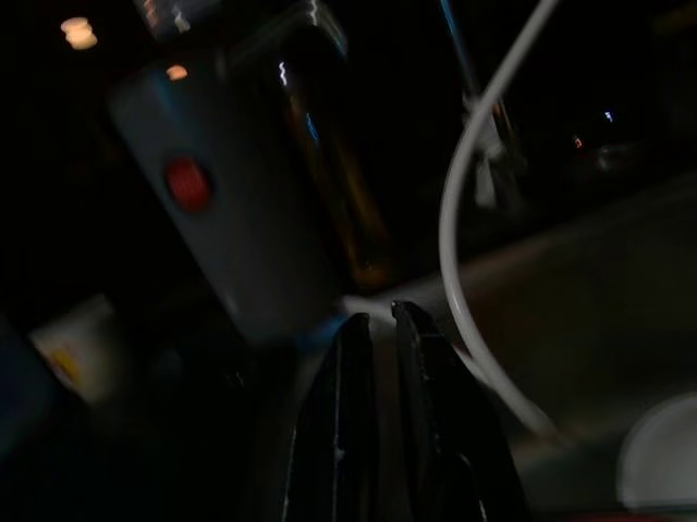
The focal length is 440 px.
Depth estimate for the point at column 215, row 95, please. Roughly is fine. Spell it out.
Thirty-four centimetres.
Please compute the straight-line distance between the point at column 295, row 364 and the point at column 364, row 307. Roughly is fine. Spell it out.
Eight centimetres.
distance camera the point at column 416, row 429
Roughly is fine. Spell it out.
Seven centimetres.
I want to know how far the point at column 364, row 307 is from the camera. Roughly is fine. Spell it out.
Thirty-nine centimetres.
